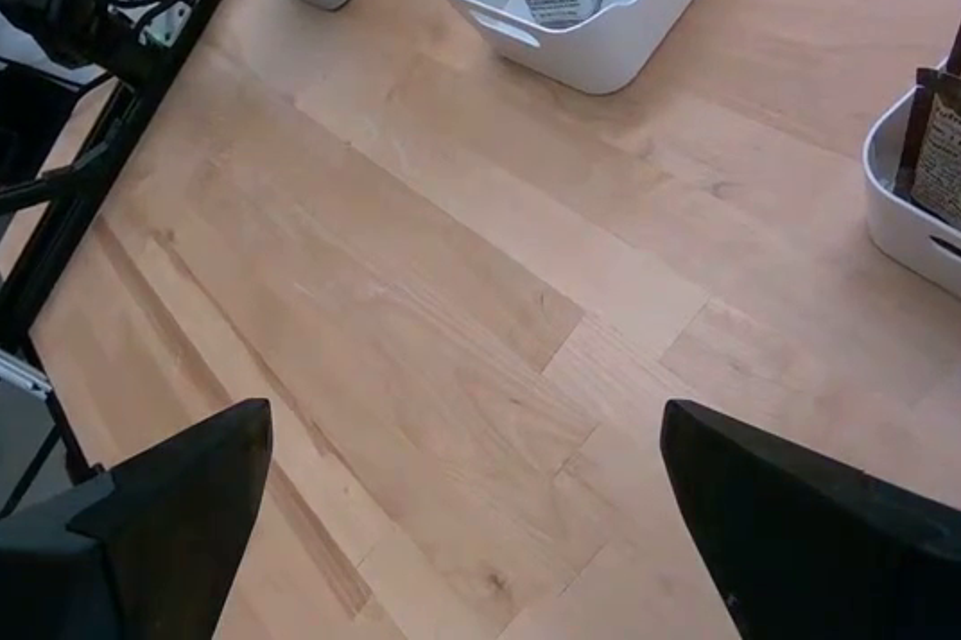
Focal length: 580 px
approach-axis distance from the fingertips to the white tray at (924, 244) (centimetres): 13.7
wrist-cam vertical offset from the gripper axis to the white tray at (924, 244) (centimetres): up: 0.2
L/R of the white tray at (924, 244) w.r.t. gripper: right
